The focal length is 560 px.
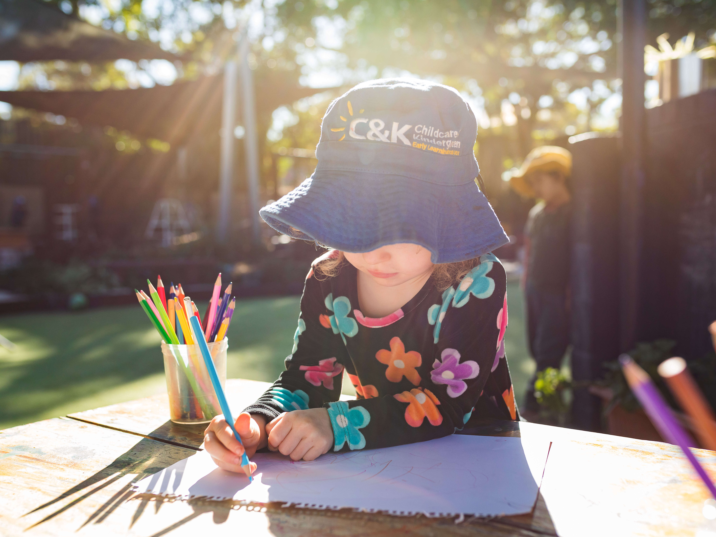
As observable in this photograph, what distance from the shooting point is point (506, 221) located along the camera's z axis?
1424 centimetres

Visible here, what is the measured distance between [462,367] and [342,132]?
1.54ft

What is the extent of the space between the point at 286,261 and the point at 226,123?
8.27 ft

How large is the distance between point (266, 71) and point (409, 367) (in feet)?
29.3

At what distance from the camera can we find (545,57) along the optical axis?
12661mm

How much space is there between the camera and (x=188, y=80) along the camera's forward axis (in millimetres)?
8841

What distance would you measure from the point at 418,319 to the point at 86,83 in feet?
64.4

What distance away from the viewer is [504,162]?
21.1m

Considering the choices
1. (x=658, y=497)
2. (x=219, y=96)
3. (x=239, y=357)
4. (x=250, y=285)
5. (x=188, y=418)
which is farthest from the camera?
(x=219, y=96)

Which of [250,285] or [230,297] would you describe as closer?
[230,297]

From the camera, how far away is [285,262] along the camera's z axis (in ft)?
26.8

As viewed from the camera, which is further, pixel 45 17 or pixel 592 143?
pixel 45 17

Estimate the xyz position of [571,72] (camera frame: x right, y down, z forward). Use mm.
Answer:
(2562, -2348, 6741)

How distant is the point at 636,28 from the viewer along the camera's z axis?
2847 mm

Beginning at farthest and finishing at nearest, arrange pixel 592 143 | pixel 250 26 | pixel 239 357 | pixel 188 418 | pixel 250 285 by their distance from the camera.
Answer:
pixel 250 26 > pixel 250 285 > pixel 239 357 > pixel 592 143 > pixel 188 418

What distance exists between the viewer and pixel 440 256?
950mm

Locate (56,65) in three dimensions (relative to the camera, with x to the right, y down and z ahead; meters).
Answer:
(-9.52, -6.39, 17.71)

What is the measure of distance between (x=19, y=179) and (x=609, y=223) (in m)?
15.3

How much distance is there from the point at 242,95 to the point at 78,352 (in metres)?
5.82

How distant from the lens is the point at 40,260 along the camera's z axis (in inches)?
346

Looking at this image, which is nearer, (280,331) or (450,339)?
(450,339)

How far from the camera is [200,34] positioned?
43.5 feet

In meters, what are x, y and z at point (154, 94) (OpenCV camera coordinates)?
(-3.18, -2.72, 8.77)
